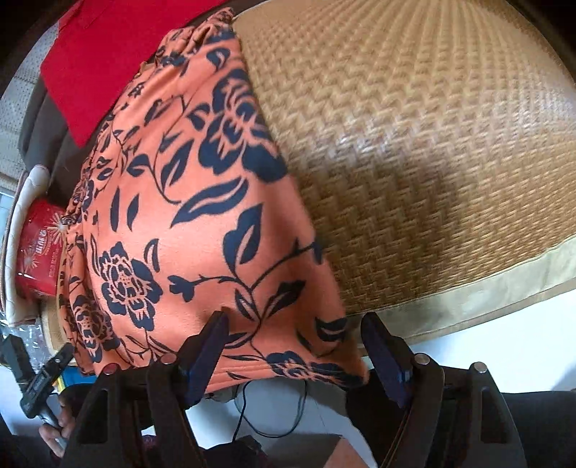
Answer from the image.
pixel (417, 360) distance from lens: 2.6 in
